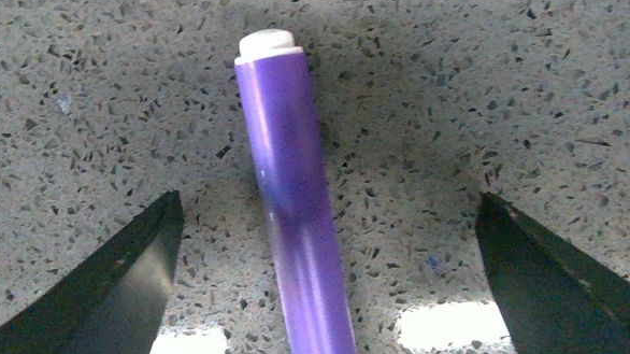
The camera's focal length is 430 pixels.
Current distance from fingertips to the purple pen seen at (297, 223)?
0.4 in.
